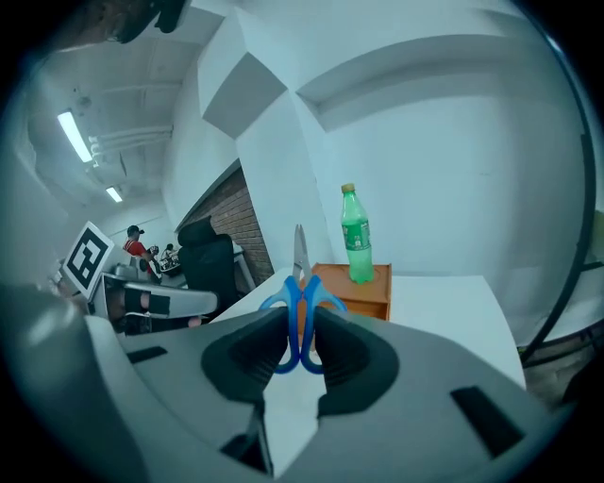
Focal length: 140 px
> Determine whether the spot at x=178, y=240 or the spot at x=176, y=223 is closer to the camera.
the spot at x=178, y=240
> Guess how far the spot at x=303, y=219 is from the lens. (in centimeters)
54.8 cm
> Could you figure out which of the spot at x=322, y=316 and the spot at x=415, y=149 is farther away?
the spot at x=415, y=149
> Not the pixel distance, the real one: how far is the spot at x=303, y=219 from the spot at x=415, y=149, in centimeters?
49.9 cm
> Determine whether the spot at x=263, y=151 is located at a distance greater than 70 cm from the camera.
no
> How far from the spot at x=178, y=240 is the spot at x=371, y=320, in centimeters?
119.4 cm
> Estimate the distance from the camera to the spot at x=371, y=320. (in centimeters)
7.4 cm
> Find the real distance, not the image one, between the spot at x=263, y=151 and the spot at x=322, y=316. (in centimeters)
64.6 cm
